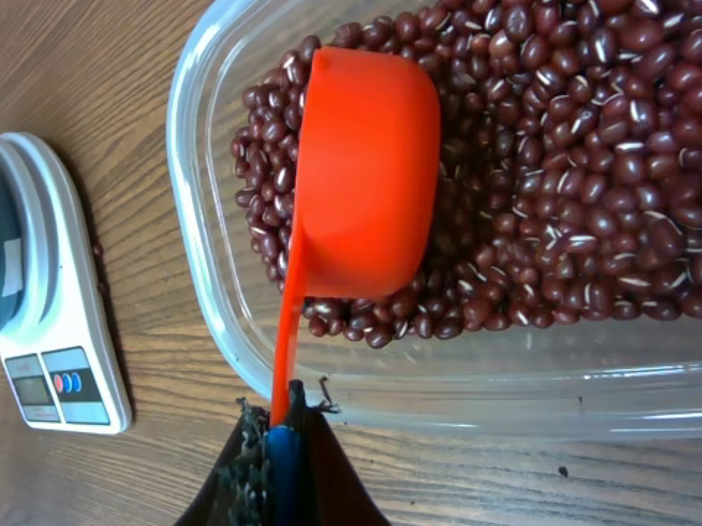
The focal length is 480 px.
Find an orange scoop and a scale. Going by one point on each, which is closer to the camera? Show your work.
Orange scoop: pixel (370, 131), depth: about 10.2 cm
Scale: pixel (54, 340), depth: about 32.5 cm
Compare the depths: 10.2 < 32.5
Answer: orange scoop
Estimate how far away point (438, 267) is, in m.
0.136
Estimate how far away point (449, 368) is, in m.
0.175
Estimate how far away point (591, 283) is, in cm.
11.3
